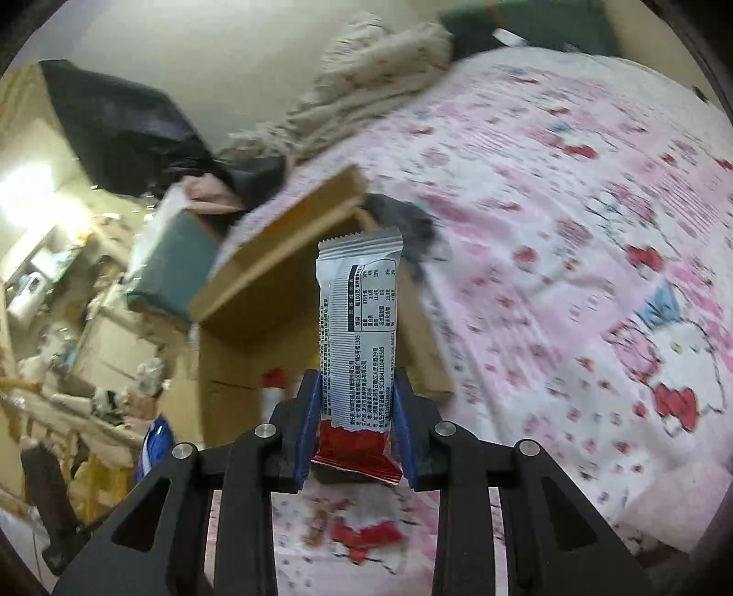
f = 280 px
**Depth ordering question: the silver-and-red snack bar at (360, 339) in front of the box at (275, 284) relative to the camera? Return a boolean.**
true

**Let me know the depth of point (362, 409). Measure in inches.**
Its depth is about 4.2 in.

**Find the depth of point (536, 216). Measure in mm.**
The camera is 266 mm from point (536, 216).

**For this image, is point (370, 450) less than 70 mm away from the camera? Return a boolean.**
false

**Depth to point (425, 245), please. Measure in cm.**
The camera is 36.0 cm from point (425, 245).

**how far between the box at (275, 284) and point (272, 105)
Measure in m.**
It's about 1.490 m.

